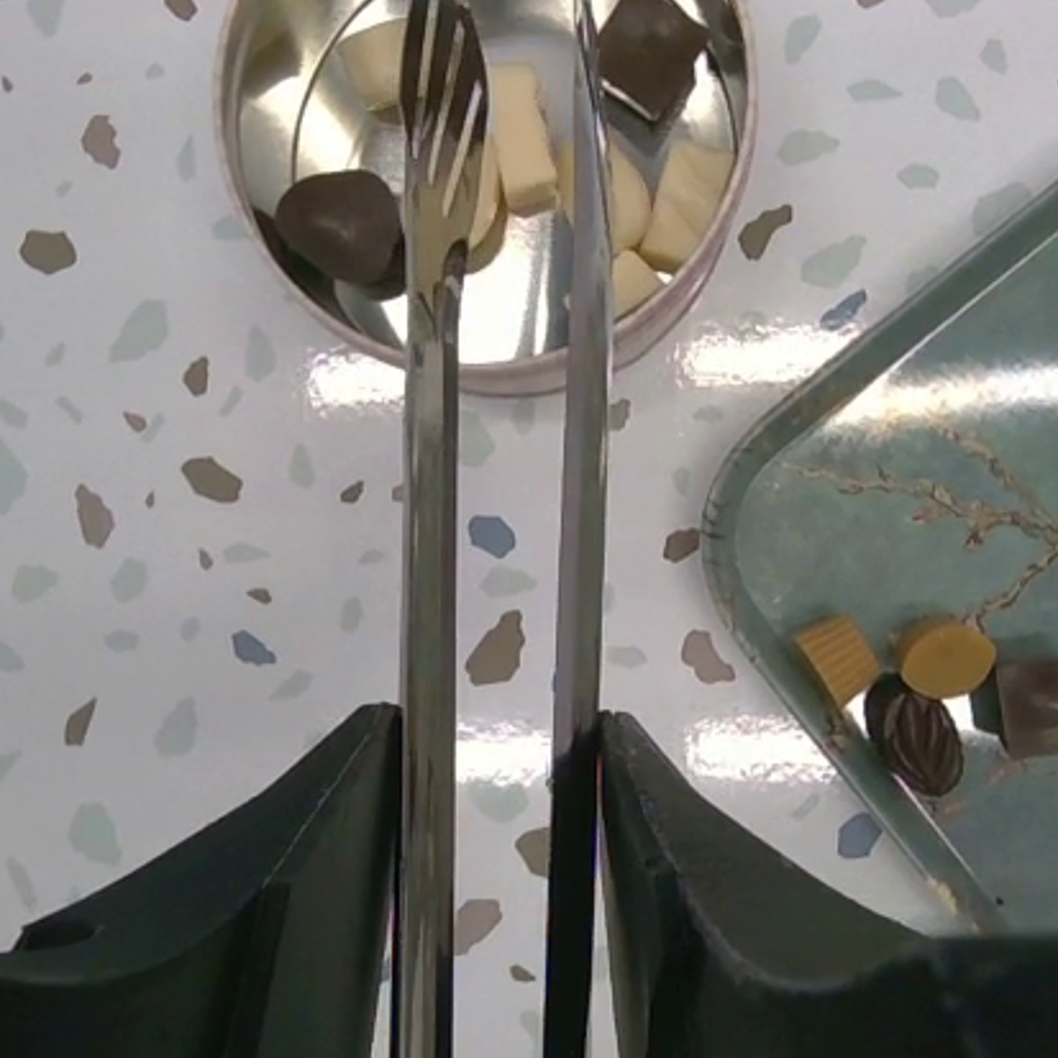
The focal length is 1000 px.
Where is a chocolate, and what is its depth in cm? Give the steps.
Position in the image: (651, 44)
Endpoints: (605, 25), (693, 83)
Apparent span = √((693 - 605)² + (83 - 25)²) = 105 px
Real span ≈ 2.9 cm
Distance = focal length × real span / apparent span = 1000 × 2.9 / 105 = 27.6 cm
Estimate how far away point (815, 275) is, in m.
0.297
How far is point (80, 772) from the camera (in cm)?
33.0
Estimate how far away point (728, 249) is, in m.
0.300
